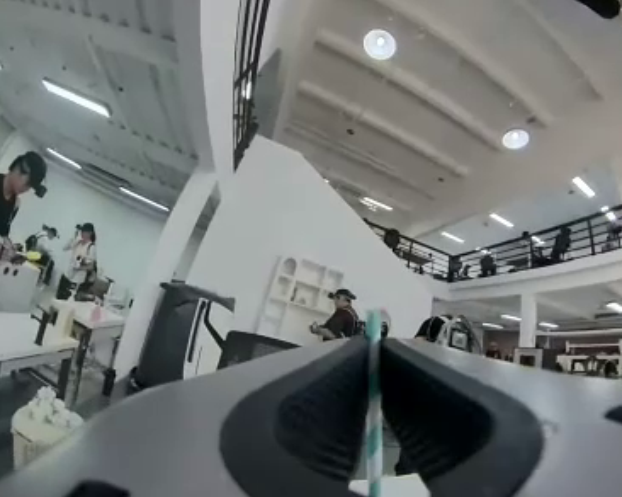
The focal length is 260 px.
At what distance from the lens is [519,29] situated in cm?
279.0

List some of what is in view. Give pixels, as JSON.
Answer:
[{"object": "striped straw", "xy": [374, 431]}]

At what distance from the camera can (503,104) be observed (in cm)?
456.7

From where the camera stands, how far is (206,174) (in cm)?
323.7

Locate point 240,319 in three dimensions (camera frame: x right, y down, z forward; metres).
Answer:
(-1.030, 1.022, 3.799)

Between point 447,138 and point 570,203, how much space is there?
4.706 m

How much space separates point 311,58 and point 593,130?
23.837 ft

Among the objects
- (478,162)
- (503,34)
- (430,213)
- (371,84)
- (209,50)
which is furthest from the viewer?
(430,213)

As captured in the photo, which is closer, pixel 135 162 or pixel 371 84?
pixel 135 162

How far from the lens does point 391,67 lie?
4.916m

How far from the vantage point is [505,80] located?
379.2 cm

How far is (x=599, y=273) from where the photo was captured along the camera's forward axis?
293.5 cm

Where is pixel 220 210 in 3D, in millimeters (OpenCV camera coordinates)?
(-1462, -582, 4120)

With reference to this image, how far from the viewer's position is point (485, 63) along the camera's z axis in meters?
3.693

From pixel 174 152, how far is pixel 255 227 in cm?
168.3

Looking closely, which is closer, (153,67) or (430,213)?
(153,67)

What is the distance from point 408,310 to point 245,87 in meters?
4.716

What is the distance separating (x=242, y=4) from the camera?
5.816ft
